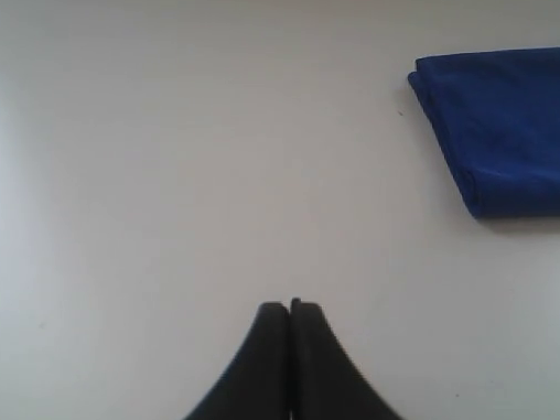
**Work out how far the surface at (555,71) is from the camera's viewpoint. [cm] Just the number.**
41.5

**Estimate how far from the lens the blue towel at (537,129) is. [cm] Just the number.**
36.2

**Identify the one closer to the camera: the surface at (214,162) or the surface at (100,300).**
surface at (100,300)

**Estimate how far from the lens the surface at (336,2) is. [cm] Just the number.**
54.3

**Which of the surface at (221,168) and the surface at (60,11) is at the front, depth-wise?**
surface at (221,168)

